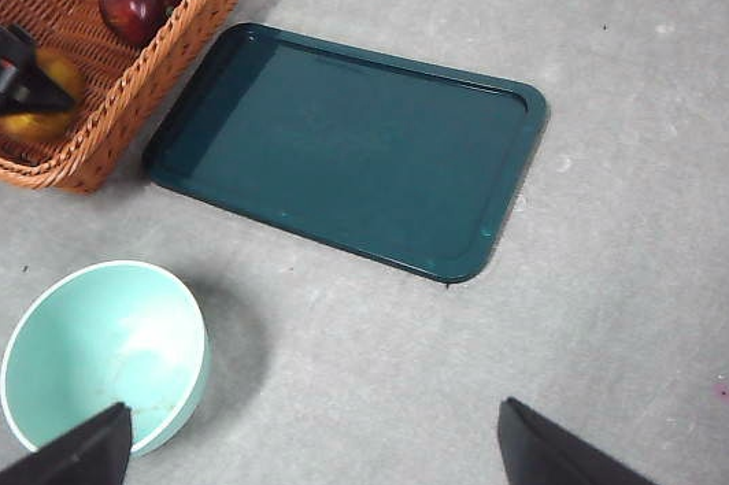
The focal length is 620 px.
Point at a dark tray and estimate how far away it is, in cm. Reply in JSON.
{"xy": [346, 144], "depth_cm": 44.6}
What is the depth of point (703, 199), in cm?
38.6
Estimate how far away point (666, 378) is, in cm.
34.4
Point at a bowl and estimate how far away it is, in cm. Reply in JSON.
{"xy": [106, 351], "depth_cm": 40.8}
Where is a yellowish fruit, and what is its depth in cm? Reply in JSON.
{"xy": [60, 71], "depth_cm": 46.9}
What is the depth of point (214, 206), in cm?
44.7
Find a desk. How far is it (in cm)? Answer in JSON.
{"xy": [414, 398], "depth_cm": 36.3}
